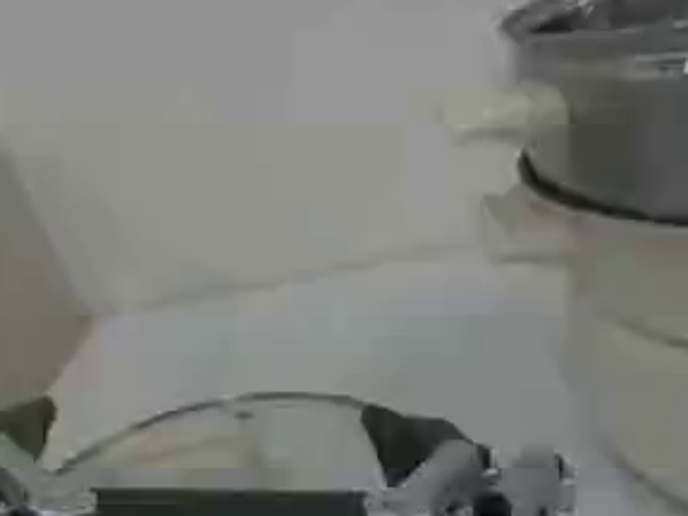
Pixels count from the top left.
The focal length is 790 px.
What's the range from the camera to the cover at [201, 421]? Approximately 54.2 centimetres.
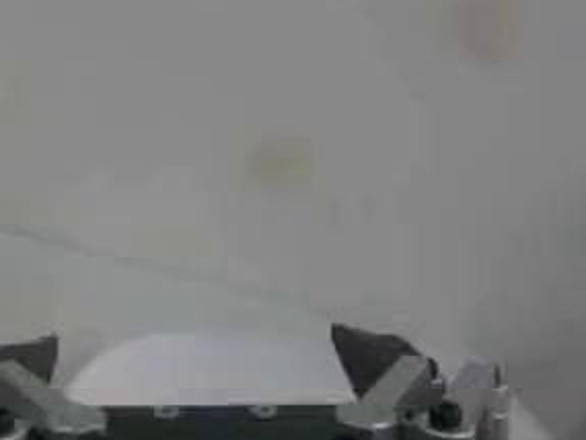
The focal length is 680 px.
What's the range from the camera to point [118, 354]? Approximately 47.3 centimetres.
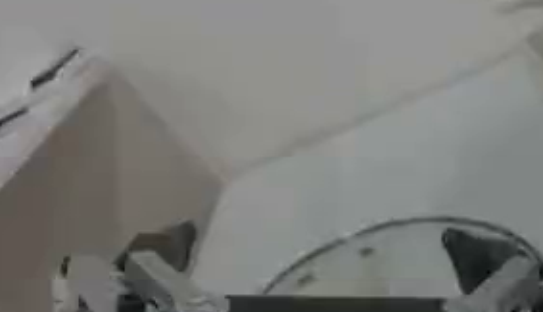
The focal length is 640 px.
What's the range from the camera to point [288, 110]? Approximately 75.0 centimetres.
